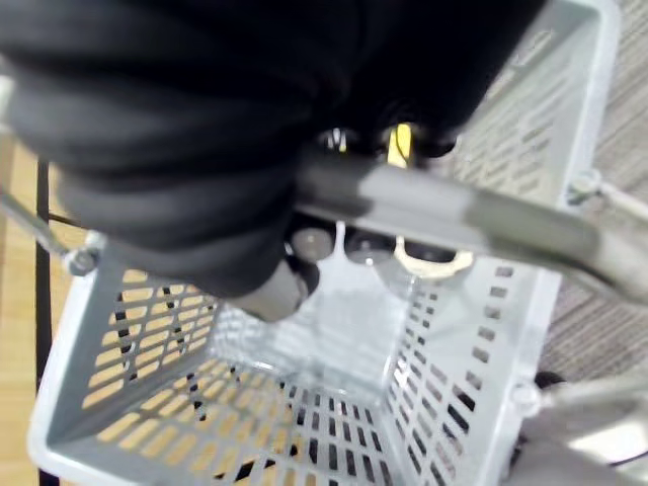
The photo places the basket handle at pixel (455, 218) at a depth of 2.6 in.
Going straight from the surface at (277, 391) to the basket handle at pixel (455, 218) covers 12.0 in.
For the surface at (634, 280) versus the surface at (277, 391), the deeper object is the surface at (277, 391).
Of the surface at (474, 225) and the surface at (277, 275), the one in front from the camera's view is the surface at (474, 225).
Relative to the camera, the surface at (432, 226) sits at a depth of 2.7 in.
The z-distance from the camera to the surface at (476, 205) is 2.6 in.
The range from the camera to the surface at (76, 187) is 2.0 in.
